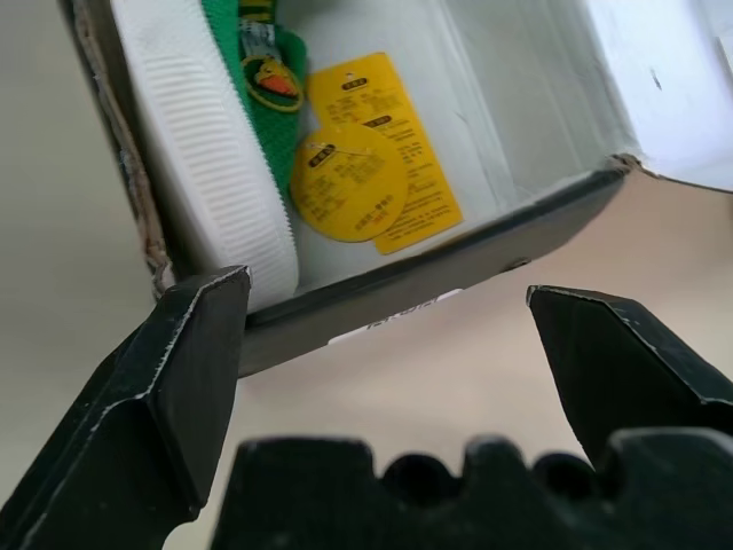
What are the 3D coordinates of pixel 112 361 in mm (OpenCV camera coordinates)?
(-34, 12, 62)

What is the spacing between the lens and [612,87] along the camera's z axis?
127 mm

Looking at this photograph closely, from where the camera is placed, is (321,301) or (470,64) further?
(470,64)

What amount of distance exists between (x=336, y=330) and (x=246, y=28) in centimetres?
10.7

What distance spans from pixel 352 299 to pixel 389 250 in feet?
0.205

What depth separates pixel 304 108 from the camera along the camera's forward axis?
17.4cm

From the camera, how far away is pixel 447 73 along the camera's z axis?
0.187 metres

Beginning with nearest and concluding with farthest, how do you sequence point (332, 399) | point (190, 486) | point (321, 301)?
point (190, 486)
point (321, 301)
point (332, 399)

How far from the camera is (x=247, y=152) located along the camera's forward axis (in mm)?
104

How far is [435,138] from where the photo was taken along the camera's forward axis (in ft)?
0.598

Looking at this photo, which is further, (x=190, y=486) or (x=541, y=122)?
(x=541, y=122)

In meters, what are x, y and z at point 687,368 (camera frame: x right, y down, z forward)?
(0.046, 0.013, 0.062)

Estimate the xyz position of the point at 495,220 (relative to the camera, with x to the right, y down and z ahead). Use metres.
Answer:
(0.036, -0.014, 0.121)

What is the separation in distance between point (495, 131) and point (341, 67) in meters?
0.066

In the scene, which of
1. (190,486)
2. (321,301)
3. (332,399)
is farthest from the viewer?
(332,399)

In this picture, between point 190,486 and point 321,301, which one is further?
point 321,301

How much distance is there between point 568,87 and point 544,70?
13 mm

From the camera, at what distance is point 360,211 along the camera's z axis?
17.2 centimetres

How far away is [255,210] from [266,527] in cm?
7.4

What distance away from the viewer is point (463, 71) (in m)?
0.186

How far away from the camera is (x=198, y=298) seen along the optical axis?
73 mm

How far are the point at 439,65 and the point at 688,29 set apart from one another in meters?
0.099

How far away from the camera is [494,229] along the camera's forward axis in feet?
0.390
